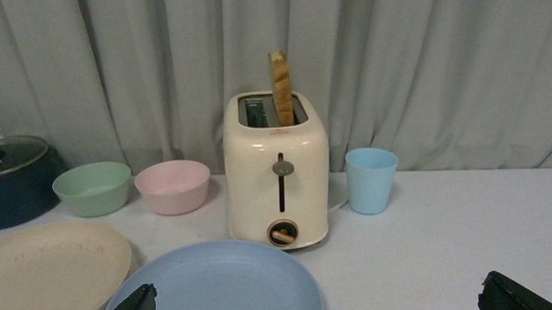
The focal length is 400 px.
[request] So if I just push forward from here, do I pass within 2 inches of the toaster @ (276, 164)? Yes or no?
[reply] No.
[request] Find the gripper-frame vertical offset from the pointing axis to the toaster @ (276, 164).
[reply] Shift 4.9 inches down.
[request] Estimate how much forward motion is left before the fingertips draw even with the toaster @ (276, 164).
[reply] I'd say 13.1 inches.
